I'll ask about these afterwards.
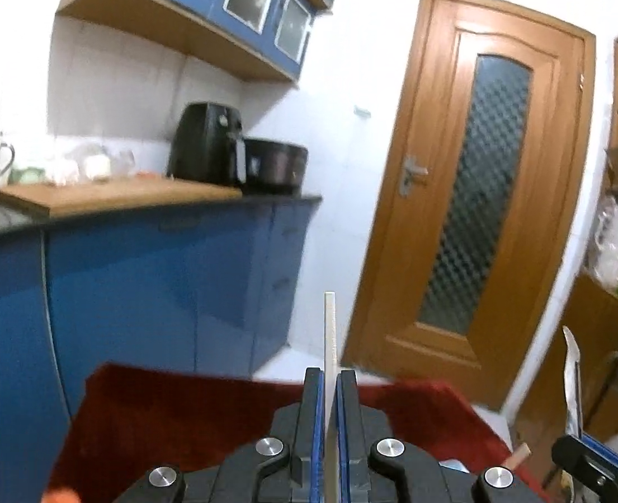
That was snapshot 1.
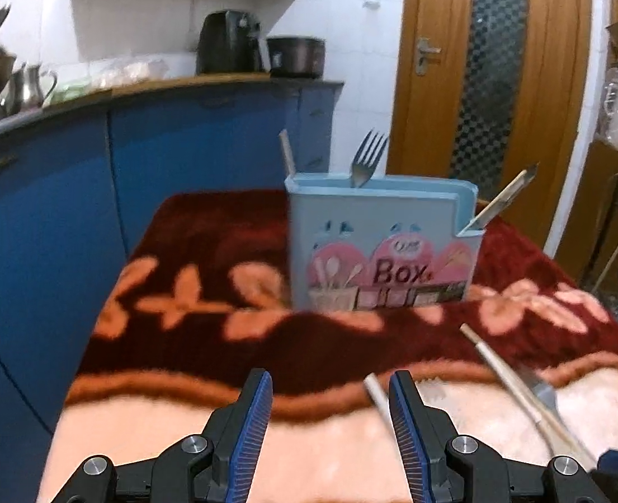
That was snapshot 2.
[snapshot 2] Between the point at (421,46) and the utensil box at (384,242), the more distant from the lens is the point at (421,46).
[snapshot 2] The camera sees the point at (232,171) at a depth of 1.02 meters.
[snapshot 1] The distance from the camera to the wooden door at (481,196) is 1.32 meters.
